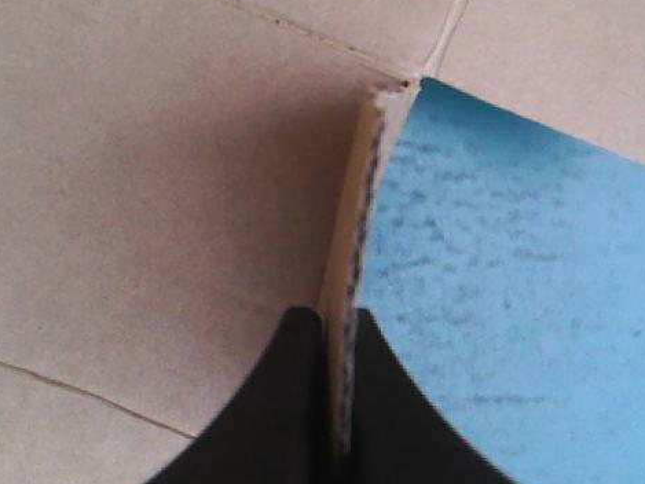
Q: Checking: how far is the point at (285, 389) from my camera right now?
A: 0.09 meters
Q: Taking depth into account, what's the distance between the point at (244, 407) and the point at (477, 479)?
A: 0.03 meters
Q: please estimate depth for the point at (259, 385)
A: 0.09 meters
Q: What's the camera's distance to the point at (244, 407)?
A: 0.09 meters
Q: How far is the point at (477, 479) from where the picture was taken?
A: 0.07 meters
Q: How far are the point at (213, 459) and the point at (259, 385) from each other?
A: 0.02 meters
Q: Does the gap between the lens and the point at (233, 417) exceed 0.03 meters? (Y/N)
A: Y
